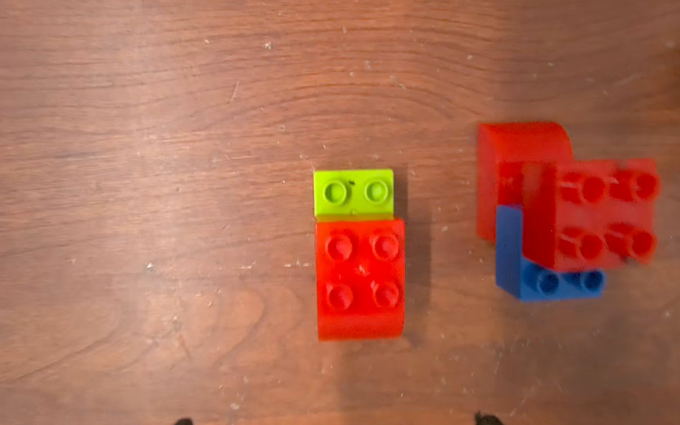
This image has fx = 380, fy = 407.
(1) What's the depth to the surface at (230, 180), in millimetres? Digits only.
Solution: 165
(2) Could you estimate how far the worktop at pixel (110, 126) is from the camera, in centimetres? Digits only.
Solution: 16.0
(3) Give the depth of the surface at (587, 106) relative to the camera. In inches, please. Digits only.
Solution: 6.6
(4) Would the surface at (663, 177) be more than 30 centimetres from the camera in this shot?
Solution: no
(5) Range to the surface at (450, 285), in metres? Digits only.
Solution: 0.177
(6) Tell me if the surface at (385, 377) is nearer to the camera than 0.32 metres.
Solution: yes
